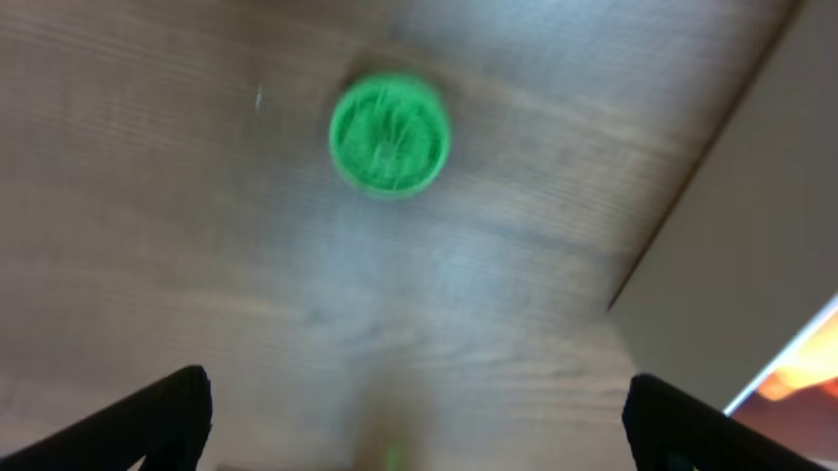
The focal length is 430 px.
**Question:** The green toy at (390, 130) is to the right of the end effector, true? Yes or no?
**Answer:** No

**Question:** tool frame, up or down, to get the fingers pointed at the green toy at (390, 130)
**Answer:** Up.

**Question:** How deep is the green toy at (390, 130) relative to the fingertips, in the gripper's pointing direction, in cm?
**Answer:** Roughly 10.6 cm.

